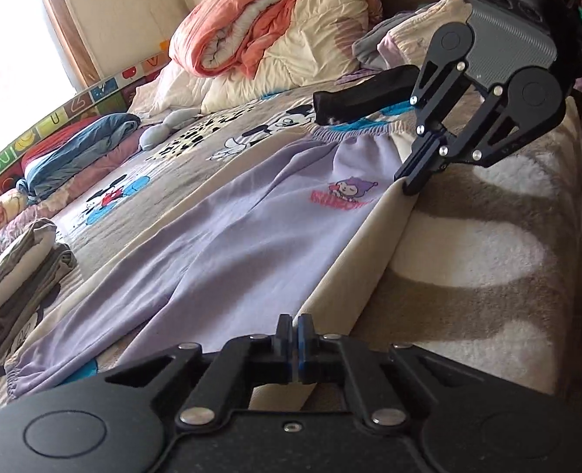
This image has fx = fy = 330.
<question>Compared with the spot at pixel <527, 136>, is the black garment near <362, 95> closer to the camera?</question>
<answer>No</answer>
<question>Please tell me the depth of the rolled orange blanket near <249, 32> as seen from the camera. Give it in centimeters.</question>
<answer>88.4 cm</answer>
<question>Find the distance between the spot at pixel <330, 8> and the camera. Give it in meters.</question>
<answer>0.797 m</answer>
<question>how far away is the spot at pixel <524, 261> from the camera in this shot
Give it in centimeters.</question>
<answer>17.9 cm</answer>
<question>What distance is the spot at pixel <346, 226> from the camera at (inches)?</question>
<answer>10.2 in</answer>
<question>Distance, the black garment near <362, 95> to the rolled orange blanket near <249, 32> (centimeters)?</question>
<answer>61.7 cm</answer>
